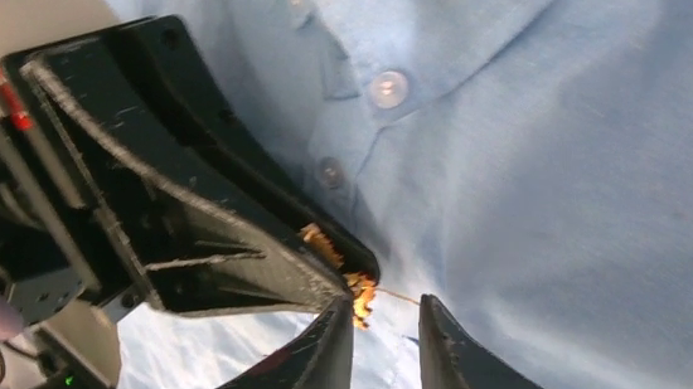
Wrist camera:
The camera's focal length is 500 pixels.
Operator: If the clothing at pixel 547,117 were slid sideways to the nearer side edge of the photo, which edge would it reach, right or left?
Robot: right
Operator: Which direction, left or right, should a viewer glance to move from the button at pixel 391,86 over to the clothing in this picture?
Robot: right
